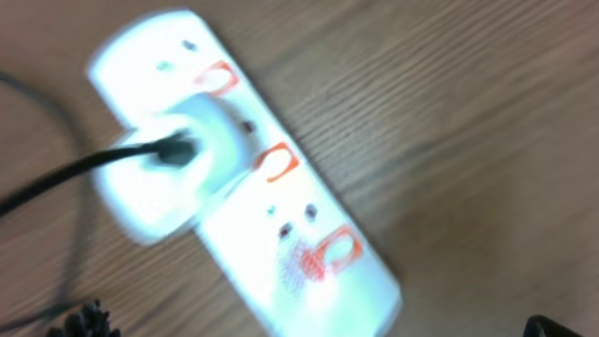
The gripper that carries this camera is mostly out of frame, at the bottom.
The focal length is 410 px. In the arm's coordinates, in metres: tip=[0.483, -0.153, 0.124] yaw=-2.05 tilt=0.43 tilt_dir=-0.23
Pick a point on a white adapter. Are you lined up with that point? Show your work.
White adapter: pixel (167, 176)
Going straight down, the gripper lands at: (349, 252)
Offset right in the picture ≈ -0.081 m
Offset up in the picture ≈ 0.038 m
Picture right, in the arm's axes = (cos(yaw), sin(yaw)) = (cos(-2.05), sin(-2.05)) = (-0.461, -0.887)
Picture up, in the arm's axes = (-sin(yaw), cos(yaw)) = (0.887, -0.461)
Move = offset right * picture right + offset up * picture up = -0.081 * (-0.461, -0.887) + 0.038 * (0.887, -0.461) = (0.071, 0.054) m
Target = tip + move = (0.483, -0.153) + (0.071, 0.054) = (0.554, -0.099) m
Length of the move = sqrt(0.071^2 + 0.054^2) = 0.089 m
Lined up (within 0.02 m)? 0.089 >= 0.02, so no
